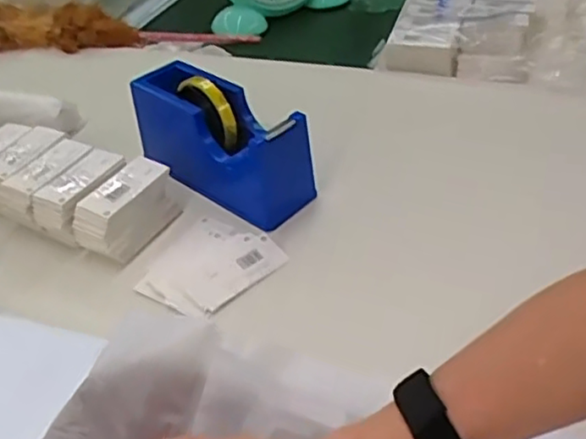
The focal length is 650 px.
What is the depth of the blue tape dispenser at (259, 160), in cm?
68.8
